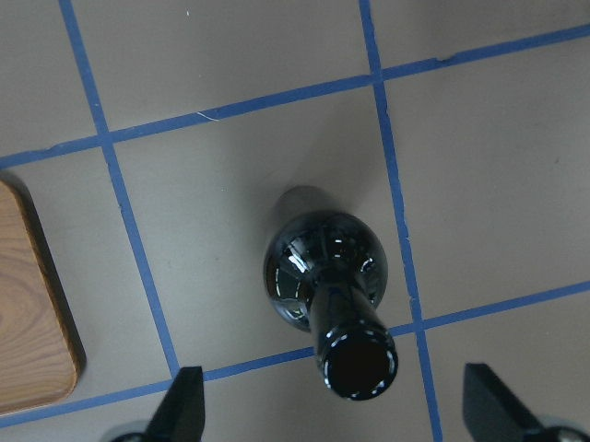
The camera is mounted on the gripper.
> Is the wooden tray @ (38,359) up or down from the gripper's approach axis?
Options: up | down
down
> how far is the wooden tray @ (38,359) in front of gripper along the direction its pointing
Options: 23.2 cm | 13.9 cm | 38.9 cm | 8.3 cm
23.2 cm
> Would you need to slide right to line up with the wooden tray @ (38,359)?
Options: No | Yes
No
